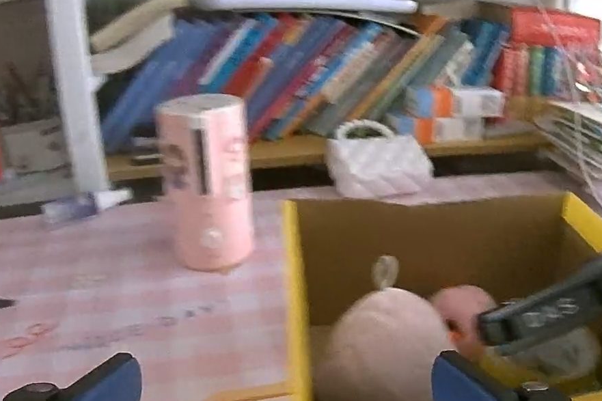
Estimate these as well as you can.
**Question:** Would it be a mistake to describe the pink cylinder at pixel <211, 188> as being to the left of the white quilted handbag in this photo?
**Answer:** no

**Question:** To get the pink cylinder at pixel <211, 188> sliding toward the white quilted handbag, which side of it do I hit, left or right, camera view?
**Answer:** left

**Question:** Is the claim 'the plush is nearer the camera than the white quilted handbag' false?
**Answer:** no

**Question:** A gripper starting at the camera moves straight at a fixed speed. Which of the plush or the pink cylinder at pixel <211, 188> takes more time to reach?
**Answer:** the pink cylinder

